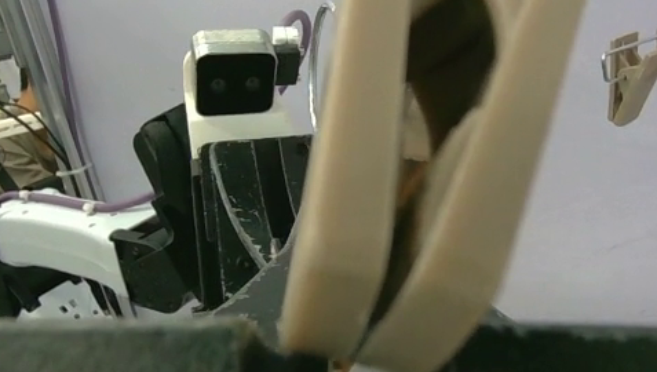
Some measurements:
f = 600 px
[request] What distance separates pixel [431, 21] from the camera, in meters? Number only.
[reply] 0.066
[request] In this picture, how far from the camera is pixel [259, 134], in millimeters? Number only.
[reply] 324
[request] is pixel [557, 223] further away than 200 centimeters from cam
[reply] No
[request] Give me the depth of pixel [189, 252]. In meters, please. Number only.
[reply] 0.411
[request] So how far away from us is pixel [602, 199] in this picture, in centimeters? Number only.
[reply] 71.5
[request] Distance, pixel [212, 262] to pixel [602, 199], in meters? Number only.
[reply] 0.564
